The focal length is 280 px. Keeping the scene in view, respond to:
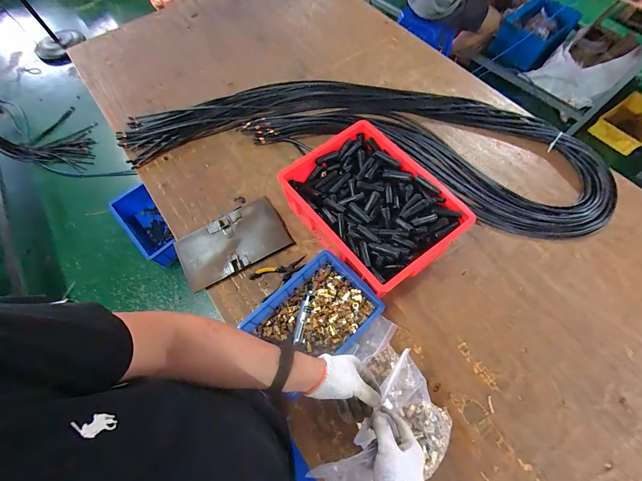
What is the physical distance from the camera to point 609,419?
2.036 feet

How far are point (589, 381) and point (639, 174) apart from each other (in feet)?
5.955

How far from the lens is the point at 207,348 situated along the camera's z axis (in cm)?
39.3

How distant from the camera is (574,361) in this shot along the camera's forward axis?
67.0 cm

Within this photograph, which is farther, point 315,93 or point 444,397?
point 315,93

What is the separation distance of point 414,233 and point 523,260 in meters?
0.364

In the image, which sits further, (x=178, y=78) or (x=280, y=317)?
(x=178, y=78)

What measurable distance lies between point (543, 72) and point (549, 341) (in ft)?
7.056

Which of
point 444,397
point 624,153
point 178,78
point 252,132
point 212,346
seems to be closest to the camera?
point 212,346

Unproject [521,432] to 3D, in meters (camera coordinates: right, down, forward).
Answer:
(0.444, 0.427, 0.615)

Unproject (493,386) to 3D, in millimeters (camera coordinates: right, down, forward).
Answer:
(404, 343, 652)

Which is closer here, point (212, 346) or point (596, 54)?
point (212, 346)

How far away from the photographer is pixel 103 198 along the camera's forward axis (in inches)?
67.70

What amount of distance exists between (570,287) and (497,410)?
1.244 ft

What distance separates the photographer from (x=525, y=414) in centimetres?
62.9

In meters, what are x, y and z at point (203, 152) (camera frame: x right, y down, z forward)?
(-0.402, -0.300, 0.946)

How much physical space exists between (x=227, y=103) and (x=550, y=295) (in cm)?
116.5

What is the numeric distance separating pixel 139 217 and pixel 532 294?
1977 mm

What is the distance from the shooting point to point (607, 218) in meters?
0.780

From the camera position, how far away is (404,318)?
716mm

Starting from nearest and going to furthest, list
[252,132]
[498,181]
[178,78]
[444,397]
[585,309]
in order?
[444,397] < [585,309] < [498,181] < [252,132] < [178,78]

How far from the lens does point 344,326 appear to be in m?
0.642

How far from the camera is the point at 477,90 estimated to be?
103.1 cm
